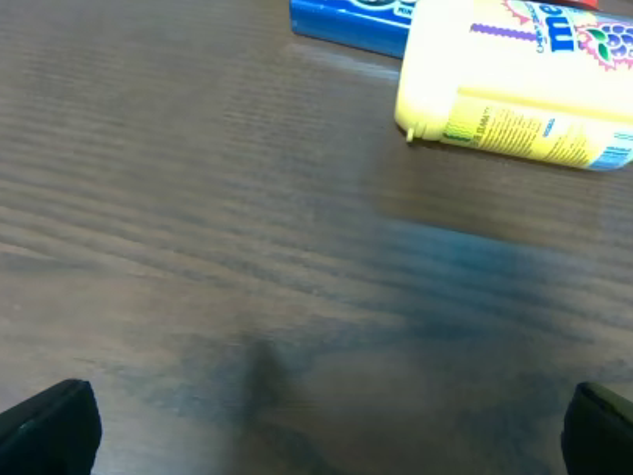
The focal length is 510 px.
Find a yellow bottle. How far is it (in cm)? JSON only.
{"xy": [536, 80], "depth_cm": 17.4}
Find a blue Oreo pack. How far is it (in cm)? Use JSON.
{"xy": [352, 0], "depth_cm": 23.0}
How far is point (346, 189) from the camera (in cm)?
20.9
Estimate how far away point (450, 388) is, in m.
0.173
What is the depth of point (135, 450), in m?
0.164
